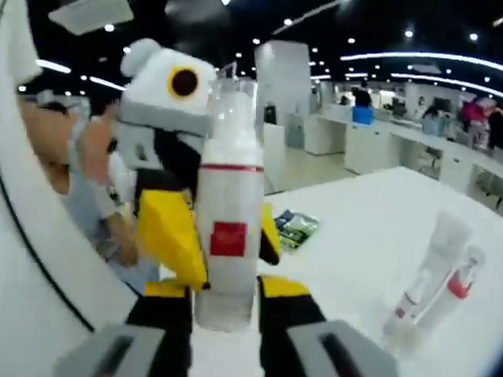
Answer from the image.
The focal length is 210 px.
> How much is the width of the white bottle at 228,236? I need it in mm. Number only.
28
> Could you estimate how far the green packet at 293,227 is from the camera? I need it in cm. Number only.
48.4
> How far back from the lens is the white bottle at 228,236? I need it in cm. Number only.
8.5
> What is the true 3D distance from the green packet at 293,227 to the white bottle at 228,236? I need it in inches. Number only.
17.3
